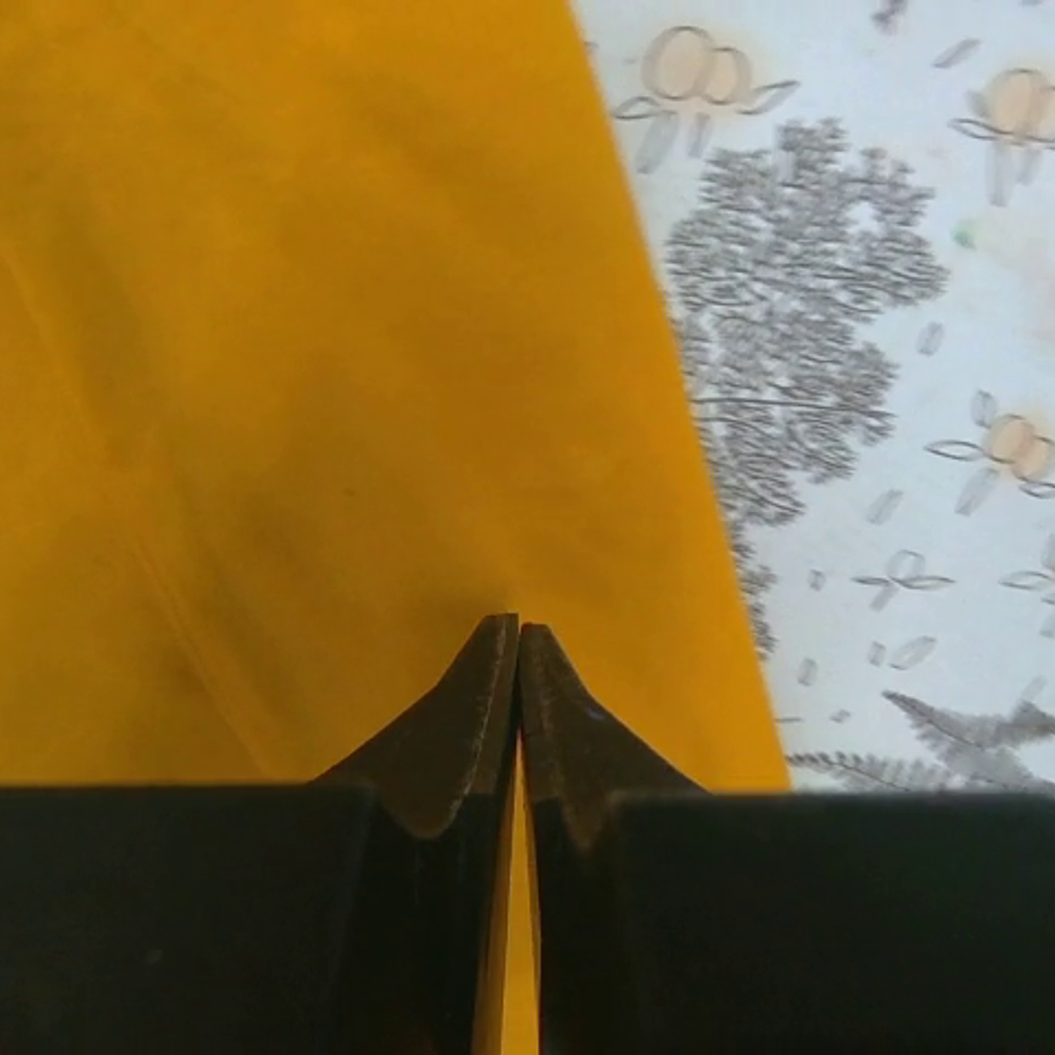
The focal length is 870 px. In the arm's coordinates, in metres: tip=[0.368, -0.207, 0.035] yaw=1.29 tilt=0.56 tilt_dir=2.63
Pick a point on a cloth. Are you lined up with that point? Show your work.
Cloth: pixel (262, 368)
Going straight down, the gripper lands at: (508, 608)
Error right in the picture ~ -0.040 m
Error up in the picture ~ 0.047 m
Picture right, in the arm's axes = (cos(yaw), sin(yaw)) = (cos(1.29), sin(1.29)) = (0.277, 0.961)
Picture up, in the arm's axes = (-sin(yaw), cos(yaw)) = (-0.961, 0.277)
Move = error right * picture right + error up * picture up = -0.040 * (0.277, 0.961) + 0.047 * (-0.961, 0.277) = (-0.056, -0.025) m
Target = tip + move = (0.368, -0.207) + (-0.056, -0.025) = (0.312, -0.232) m
Length of the move = sqrt((-0.056)**2 + (-0.025)**2) = 0.061 m
Lined up (within 0.02 m)? 0.061 >= 0.02, so no
